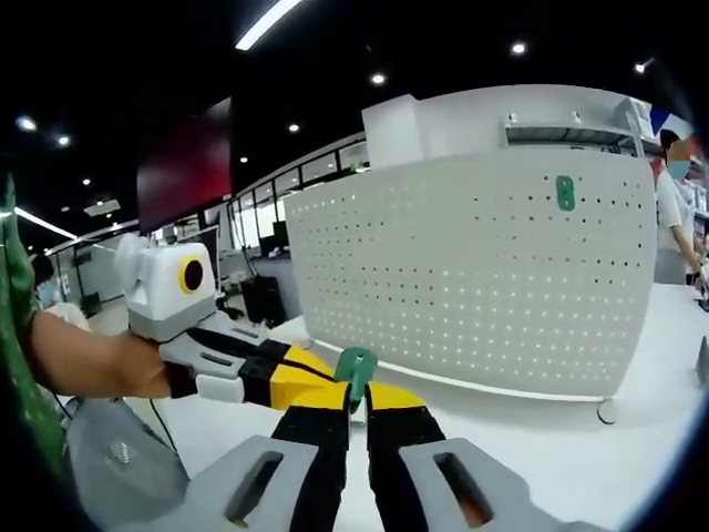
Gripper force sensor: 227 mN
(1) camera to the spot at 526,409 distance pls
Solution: 24.8 centimeters
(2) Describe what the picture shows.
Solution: A hand-held gripper is over a white table in front of a large perforated board, in a room with a dark ceiling, a big screen and people in the background.
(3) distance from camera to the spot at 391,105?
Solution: 231.8 centimeters
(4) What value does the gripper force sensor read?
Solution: 227 mN
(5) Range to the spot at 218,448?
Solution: 24.2 centimeters
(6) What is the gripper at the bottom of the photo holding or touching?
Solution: A small green piece
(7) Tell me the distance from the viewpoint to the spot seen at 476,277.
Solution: 29.9 centimeters
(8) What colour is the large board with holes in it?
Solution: White
